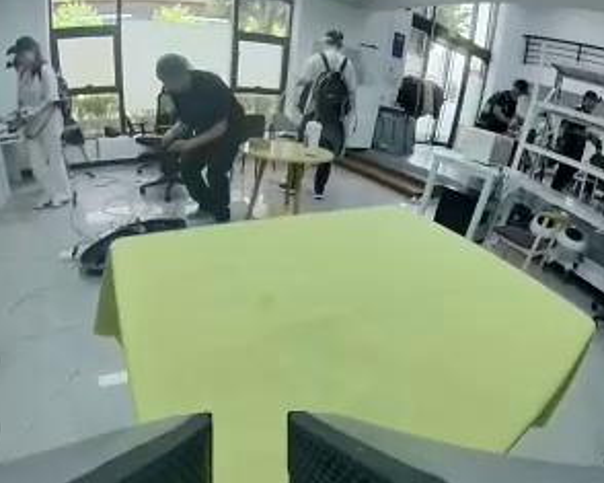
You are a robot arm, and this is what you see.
<question>The spot at x=358, y=235 farther than the cloth at x=327, y=319 by? Give it in m.</question>
<answer>0.35</answer>
<question>What's the camera depth reading for the spot at x=379, y=40? Give it in m.</question>
<answer>7.32</answer>
<question>For this image, determine the depth of the spot at x=3, y=42. Give it in m.</question>
<answer>3.60</answer>
<question>Is the spot at x=276, y=229 located more distant from the camera compared to the spot at x=319, y=83?</question>
<answer>Nope</answer>
<question>What's the z-distance of the spot at x=331, y=77 from the camera? Give it in m.</question>
<answer>3.81</answer>
